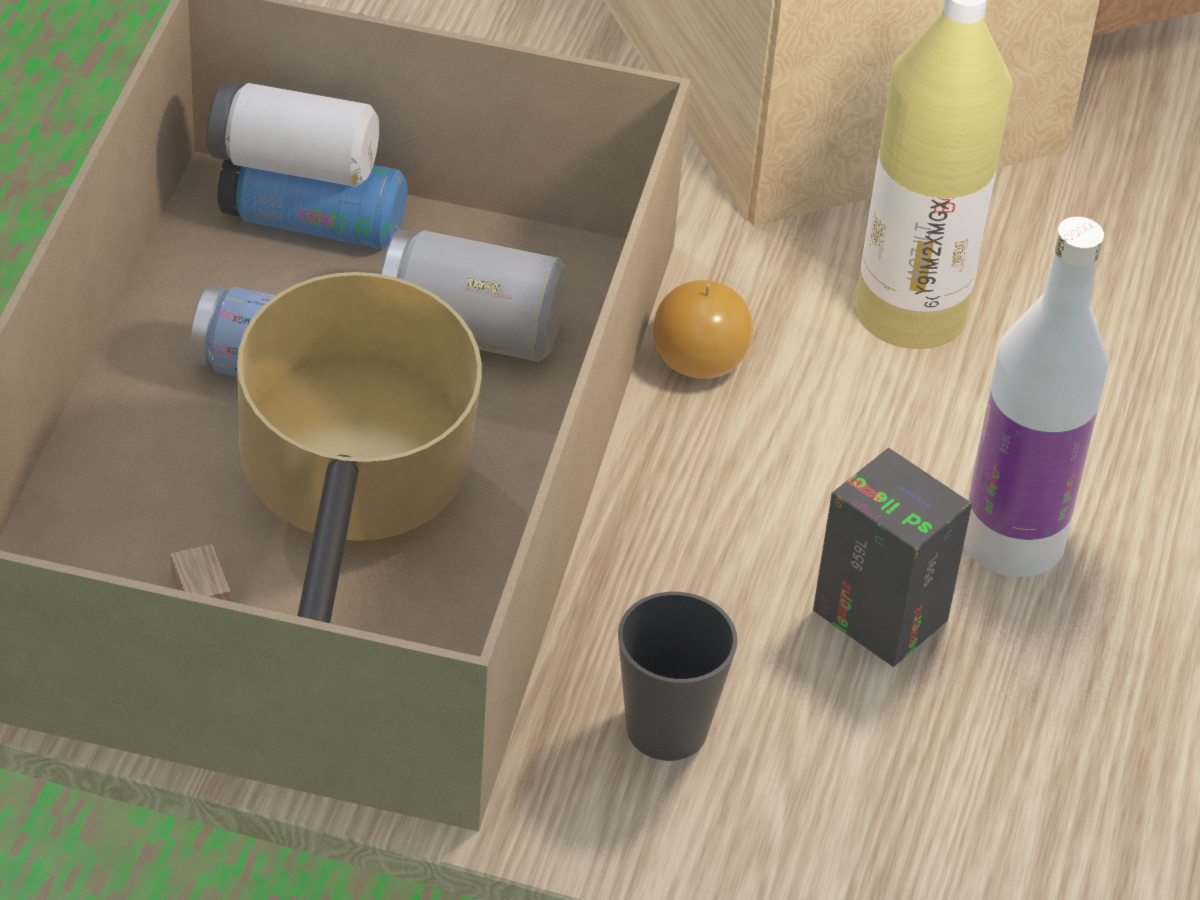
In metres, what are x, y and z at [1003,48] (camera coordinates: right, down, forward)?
(0.318, -0.316, 2.563)

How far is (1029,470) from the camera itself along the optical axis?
226.9 cm

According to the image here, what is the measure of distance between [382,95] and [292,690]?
60.4 centimetres

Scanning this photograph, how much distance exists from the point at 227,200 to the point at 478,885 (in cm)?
64.6

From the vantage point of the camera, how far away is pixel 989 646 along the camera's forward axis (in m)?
2.30

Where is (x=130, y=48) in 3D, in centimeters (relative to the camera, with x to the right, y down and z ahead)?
(-59.2, -50.6, 410.3)

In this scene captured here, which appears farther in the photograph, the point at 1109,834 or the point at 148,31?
the point at 148,31

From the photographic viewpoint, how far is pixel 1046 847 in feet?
7.15

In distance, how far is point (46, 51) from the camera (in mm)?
4089

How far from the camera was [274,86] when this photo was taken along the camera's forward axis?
2544mm

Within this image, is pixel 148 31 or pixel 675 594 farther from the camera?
pixel 148 31

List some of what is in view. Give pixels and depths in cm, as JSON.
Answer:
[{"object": "jar", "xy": [486, 288], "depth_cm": 241.7}, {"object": "cup", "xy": [673, 671], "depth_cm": 223.0}]

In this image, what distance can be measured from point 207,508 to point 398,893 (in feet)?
3.18

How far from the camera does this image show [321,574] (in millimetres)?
2131

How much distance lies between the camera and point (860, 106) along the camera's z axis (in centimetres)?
254.6

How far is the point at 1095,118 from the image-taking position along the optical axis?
2.71 metres

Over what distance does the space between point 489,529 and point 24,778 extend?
3.636ft

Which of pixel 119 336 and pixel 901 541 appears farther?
pixel 119 336
